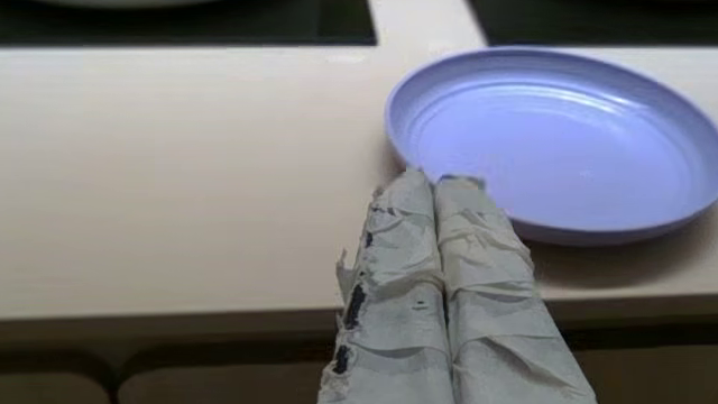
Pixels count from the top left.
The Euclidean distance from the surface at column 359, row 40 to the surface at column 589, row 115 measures 7.3 inches.
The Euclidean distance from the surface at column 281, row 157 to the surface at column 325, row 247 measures 3.3 inches.
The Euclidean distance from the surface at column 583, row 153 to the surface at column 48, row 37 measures 15.4 inches.
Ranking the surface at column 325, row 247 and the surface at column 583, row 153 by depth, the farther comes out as the surface at column 583, row 153.
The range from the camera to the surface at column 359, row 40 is 22.1 inches.
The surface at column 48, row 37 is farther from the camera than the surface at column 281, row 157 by 4.4 inches.
